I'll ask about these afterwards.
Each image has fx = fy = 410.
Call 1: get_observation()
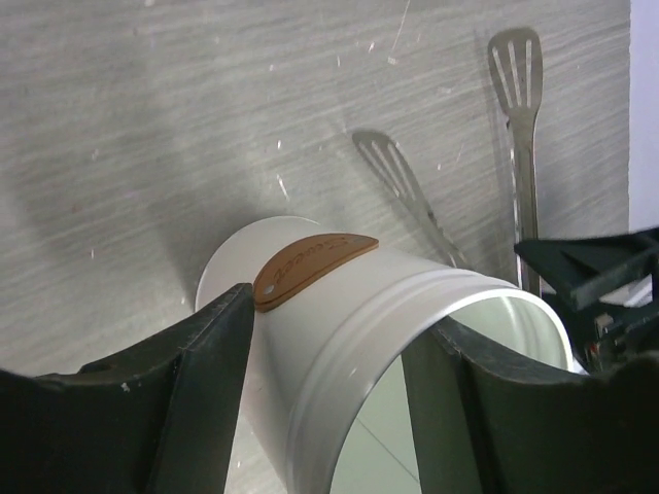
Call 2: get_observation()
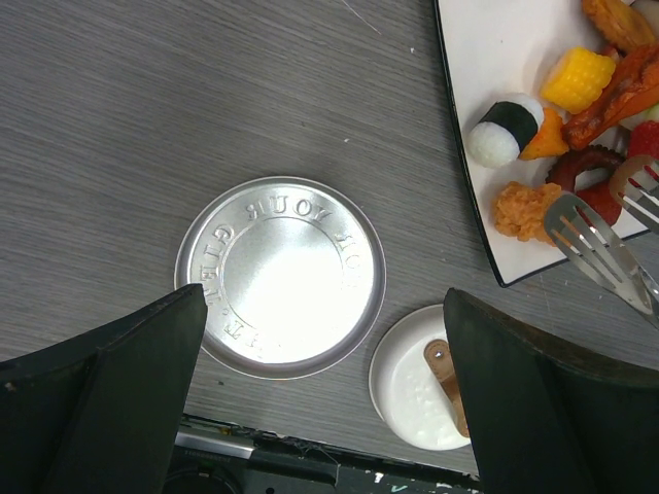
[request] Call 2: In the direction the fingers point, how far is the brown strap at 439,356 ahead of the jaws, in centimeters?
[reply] 3.7 cm
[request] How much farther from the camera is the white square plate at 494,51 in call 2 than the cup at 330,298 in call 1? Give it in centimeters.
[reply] 13.8 cm
